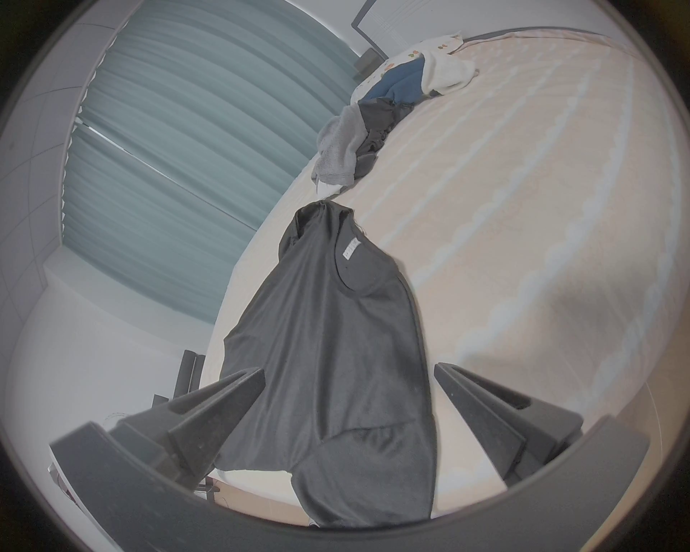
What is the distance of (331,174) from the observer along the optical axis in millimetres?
349

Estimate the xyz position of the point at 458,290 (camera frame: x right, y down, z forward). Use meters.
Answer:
(0.090, 0.011, 0.134)

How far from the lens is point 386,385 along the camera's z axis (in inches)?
5.43

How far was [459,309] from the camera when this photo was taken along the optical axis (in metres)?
0.127

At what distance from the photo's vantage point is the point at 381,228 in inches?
9.54

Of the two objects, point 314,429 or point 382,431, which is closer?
point 382,431

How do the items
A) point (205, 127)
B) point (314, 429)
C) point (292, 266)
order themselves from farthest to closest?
1. point (205, 127)
2. point (292, 266)
3. point (314, 429)

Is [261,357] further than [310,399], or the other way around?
[261,357]

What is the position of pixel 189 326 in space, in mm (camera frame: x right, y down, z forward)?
(-1999, 651, 1937)

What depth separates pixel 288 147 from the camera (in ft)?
4.126

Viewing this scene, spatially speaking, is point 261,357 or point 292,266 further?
point 292,266

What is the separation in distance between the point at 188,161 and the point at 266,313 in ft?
5.495

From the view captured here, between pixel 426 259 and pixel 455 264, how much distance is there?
31 millimetres

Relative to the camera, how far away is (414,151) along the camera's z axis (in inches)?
10.47

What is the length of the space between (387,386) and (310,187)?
70.0 centimetres

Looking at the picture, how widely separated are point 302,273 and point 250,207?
150.3 cm

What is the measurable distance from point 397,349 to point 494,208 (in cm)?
15.2

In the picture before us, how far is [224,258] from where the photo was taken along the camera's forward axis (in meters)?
1.731

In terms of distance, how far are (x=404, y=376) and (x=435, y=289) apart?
7.6 centimetres

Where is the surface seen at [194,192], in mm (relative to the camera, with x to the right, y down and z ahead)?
(-1318, -736, 1272)

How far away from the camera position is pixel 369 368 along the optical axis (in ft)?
0.517

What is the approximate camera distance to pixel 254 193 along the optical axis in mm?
1424

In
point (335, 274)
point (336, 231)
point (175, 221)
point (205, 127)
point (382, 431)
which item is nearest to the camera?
point (382, 431)
